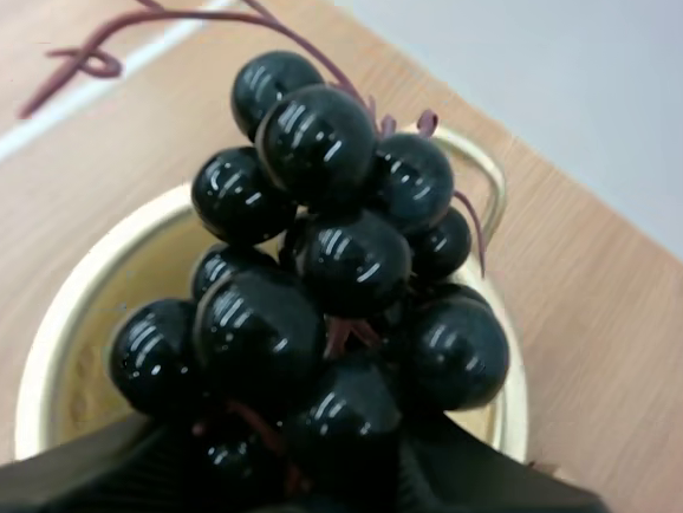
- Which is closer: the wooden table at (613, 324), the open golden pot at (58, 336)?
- The open golden pot, it seems.
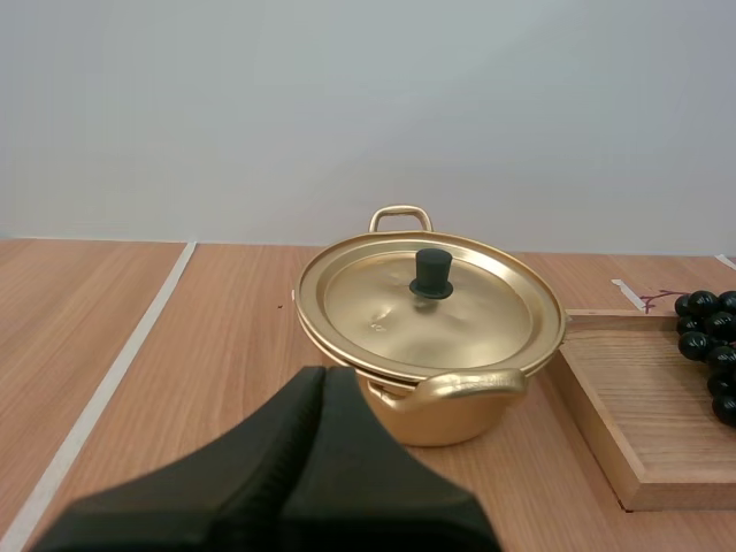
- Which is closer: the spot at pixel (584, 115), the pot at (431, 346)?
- The pot at (431, 346), it seems.
